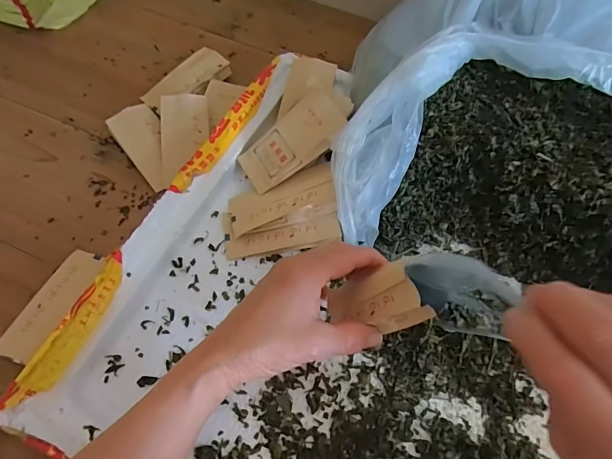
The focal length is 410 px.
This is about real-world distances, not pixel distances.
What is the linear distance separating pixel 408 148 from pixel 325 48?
31.8 centimetres

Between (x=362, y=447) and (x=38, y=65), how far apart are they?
582mm

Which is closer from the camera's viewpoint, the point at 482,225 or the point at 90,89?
the point at 482,225

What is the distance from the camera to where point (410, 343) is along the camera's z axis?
351 mm

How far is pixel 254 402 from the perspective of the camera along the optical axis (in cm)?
32.7

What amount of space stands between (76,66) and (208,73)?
0.176 meters

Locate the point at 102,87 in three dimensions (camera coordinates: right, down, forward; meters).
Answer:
(-0.256, -0.178, 0.513)

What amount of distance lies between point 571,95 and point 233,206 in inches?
15.72

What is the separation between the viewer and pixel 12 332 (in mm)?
347

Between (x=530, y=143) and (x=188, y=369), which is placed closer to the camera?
(x=188, y=369)

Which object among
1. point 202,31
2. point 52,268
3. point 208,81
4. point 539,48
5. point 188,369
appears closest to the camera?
point 188,369

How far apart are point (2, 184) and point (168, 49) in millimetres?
271

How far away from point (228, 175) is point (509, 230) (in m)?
0.283

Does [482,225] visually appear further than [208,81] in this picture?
No

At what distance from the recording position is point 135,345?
342mm

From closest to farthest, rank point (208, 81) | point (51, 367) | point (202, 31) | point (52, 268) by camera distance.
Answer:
point (51, 367) < point (52, 268) < point (208, 81) < point (202, 31)

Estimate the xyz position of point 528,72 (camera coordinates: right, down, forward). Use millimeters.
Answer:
(194, -137, 357)

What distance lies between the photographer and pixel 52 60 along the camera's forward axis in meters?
0.531

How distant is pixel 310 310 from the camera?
271mm

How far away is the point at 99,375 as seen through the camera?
0.326 meters

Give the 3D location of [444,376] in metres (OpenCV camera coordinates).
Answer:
(0.117, 0.124, 0.345)

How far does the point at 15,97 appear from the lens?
495mm

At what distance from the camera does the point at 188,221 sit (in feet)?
1.260
